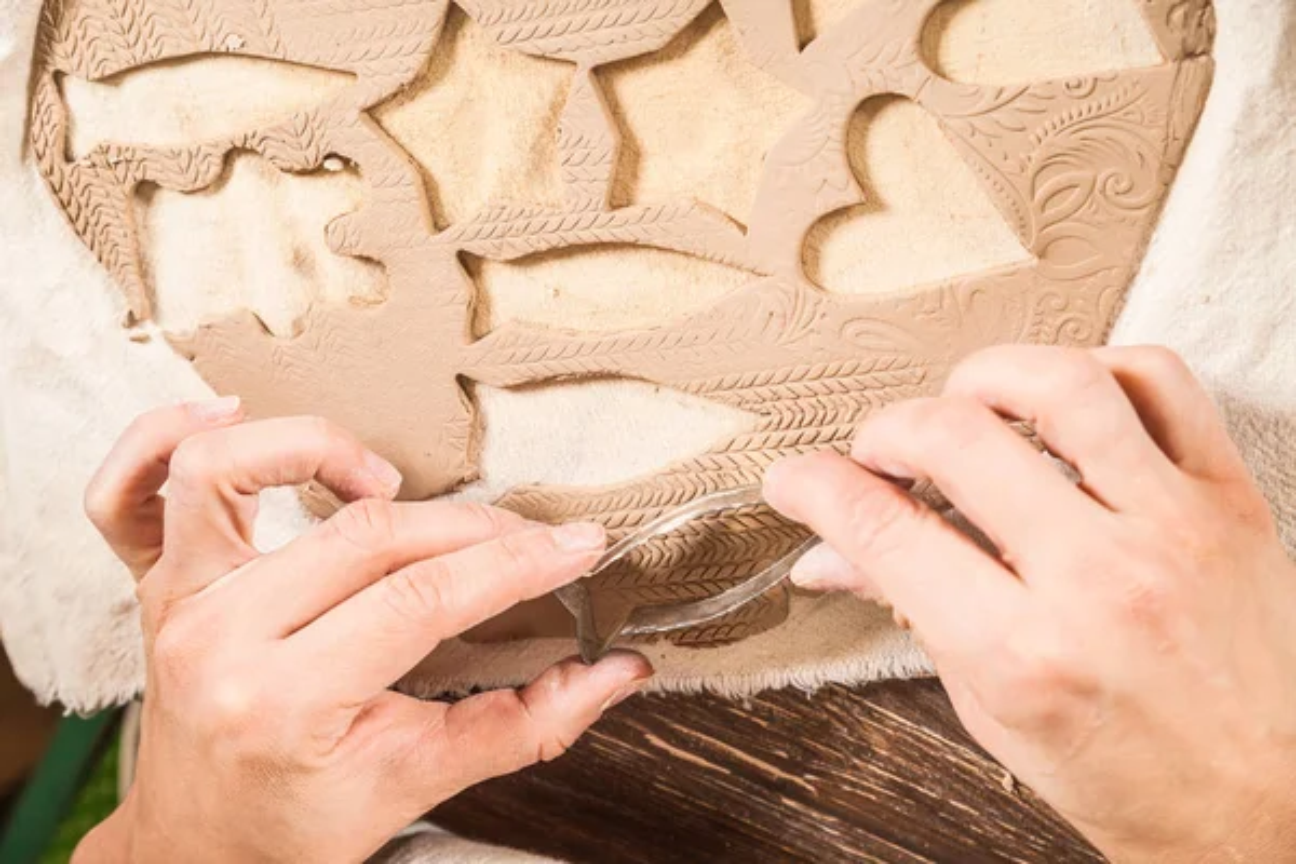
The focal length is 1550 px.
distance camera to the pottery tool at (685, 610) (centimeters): 35.7
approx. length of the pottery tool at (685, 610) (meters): 0.085
